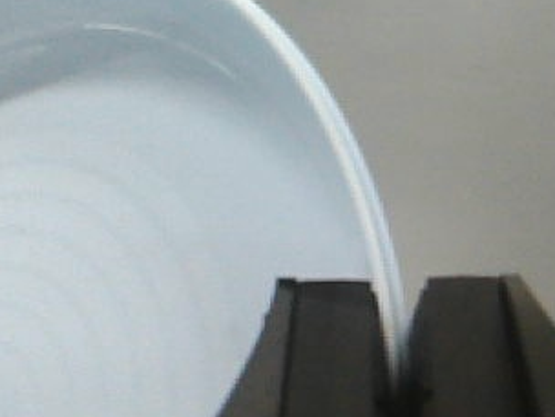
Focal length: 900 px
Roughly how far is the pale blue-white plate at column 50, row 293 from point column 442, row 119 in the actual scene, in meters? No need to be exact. 1.66 m
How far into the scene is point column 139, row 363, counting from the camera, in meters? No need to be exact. 0.17 m
